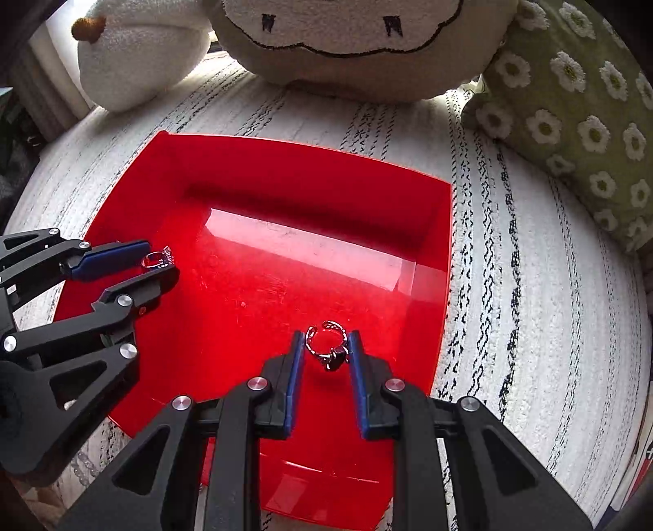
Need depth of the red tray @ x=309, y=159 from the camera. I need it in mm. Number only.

135

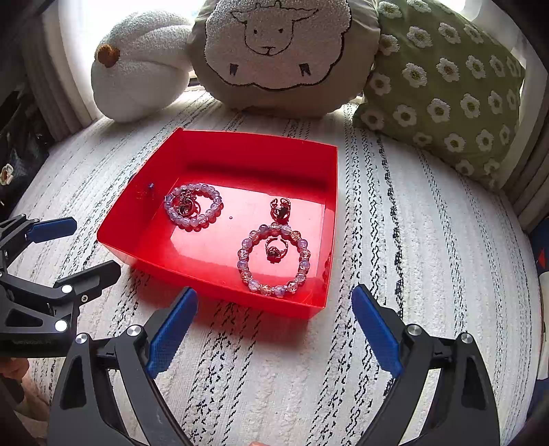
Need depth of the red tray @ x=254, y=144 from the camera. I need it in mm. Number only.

235

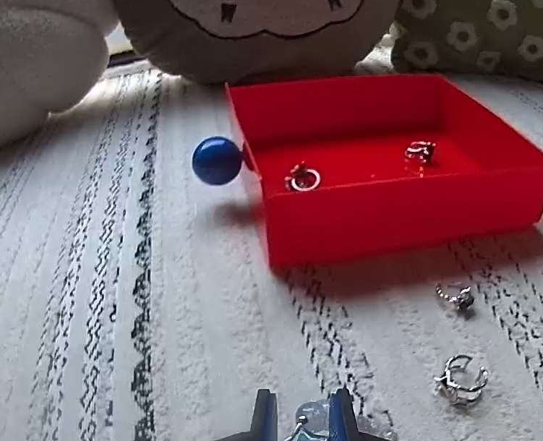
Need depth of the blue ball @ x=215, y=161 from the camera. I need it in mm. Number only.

291

